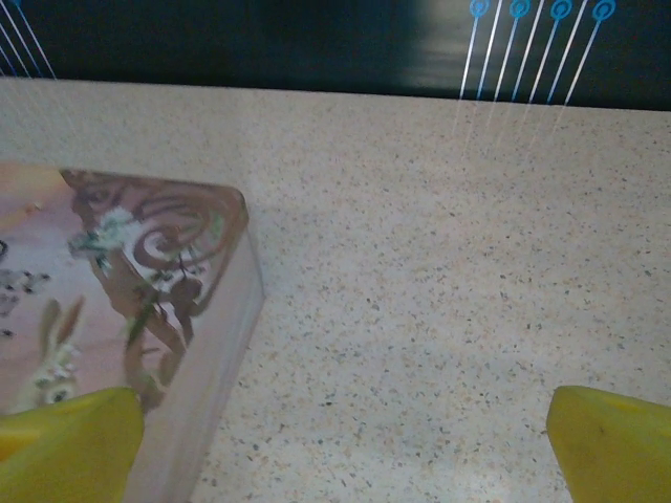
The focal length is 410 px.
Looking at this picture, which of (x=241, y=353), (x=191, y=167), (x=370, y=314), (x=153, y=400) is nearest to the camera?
(x=153, y=400)

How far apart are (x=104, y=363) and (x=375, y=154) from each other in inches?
11.46

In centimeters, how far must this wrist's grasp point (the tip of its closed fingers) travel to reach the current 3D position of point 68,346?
11.9

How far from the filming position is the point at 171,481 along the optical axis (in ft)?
0.556

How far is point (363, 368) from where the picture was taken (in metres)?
0.237

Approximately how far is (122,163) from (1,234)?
0.657 feet

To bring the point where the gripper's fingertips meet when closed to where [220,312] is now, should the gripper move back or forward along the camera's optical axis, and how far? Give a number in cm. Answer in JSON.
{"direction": "forward", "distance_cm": 10.0}

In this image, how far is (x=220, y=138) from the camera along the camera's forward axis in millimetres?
401

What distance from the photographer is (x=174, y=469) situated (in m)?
0.171

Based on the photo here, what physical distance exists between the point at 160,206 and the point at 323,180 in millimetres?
172

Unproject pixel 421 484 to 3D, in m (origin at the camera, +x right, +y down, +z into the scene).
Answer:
(0.041, 0.110, 0.196)

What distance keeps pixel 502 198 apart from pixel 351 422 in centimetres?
21.9

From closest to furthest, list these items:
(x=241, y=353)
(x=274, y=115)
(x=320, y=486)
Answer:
(x=320, y=486), (x=241, y=353), (x=274, y=115)

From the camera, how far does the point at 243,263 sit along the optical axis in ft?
0.709

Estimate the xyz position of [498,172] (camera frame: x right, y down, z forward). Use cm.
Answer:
(14.0, -7.3, 35.6)

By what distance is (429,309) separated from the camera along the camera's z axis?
0.263 m

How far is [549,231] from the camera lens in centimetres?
30.8

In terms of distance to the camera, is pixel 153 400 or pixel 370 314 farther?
pixel 370 314

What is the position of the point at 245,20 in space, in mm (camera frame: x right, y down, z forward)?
(-97, -251, 433)

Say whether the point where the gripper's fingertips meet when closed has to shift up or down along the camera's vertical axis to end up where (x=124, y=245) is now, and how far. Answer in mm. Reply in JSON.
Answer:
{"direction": "up", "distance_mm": 39}

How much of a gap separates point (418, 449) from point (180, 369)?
125 millimetres

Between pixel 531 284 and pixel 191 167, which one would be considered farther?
pixel 191 167

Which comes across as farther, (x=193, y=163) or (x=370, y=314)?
(x=193, y=163)

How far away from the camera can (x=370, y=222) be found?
12.52 inches

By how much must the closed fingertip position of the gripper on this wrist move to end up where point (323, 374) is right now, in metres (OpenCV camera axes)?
(-0.009, 0.034, 0.142)

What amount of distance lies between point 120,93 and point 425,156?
35.7 cm

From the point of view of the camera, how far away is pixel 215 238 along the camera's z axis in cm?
19.0
